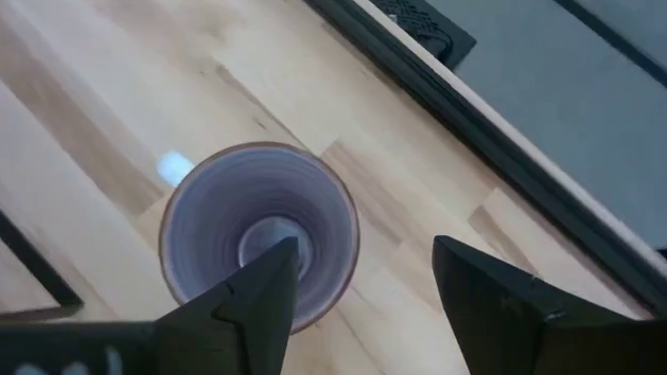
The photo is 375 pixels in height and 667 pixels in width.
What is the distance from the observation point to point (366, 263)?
25.0 centimetres

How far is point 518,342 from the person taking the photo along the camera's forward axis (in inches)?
2.56

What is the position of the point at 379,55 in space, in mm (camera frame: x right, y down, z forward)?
(38, -110, 286)

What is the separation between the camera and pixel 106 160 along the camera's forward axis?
0.252m

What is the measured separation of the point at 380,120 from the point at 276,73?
94 mm

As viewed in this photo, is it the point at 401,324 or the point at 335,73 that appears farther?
the point at 335,73

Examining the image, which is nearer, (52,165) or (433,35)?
(52,165)

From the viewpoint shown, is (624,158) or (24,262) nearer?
(24,262)

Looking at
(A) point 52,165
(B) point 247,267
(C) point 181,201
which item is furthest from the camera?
(A) point 52,165

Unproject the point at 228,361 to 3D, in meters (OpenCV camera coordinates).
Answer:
(-0.017, 0.028, 0.054)

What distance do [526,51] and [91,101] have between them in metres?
1.549

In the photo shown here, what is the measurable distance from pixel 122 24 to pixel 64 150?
4.54 inches

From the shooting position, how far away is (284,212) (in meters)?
0.230

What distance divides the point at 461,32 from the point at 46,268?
2.253 ft

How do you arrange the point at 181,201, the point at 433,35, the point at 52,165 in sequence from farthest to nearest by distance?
the point at 433,35
the point at 52,165
the point at 181,201

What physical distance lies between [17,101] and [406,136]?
0.300 metres

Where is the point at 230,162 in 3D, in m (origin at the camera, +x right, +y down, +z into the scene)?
(-0.047, -0.011, 0.157)

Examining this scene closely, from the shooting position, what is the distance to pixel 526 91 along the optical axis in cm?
132.7

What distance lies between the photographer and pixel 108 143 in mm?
255

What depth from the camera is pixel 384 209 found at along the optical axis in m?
0.262

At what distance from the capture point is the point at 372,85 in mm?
290

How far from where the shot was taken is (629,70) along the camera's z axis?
4.562ft

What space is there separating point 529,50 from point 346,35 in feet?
4.585
